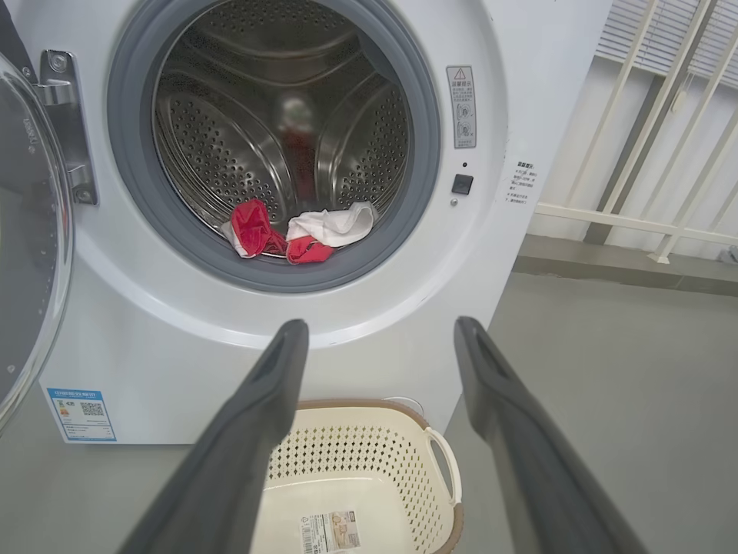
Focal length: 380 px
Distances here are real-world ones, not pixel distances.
The vector from point [571, 281] to point [722, 133] has a length of 81.1cm.
Between point [520, 198] and point [7, 180], the one more in the foreground is point [7, 180].
Seen from the camera, point [571, 281] lies at a depth of 135.4cm.
The range from the camera to point [652, 249] is 160.9cm.
From where the picture was taken, point [722, 133] is about 130.5cm away.
